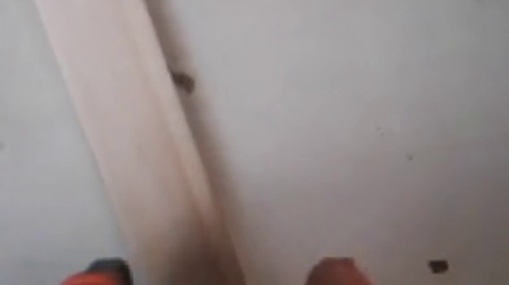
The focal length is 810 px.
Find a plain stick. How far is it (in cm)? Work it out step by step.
Pixel: (160, 205)
Edge pixels: (121, 229), (213, 195)
Span in the image = √((213 - 121)² + (229 - 195)²) = 98 px
Physical span ≈ 1.8 cm
Distance = focal length × physical span / span in the image = 810 × 1.8 / 98 = 14.9 cm
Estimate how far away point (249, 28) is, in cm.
15.7
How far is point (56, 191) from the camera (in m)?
0.147
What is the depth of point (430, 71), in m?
0.166
